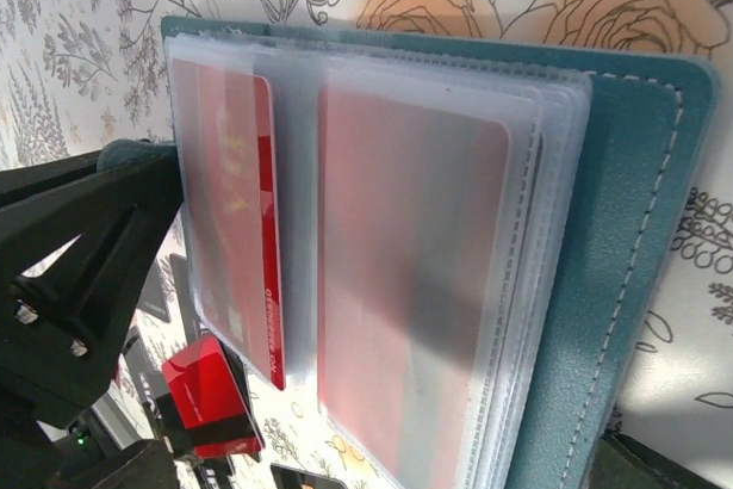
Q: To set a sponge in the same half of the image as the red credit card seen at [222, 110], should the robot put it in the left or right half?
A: left
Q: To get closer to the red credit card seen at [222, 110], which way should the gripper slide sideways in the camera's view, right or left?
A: left
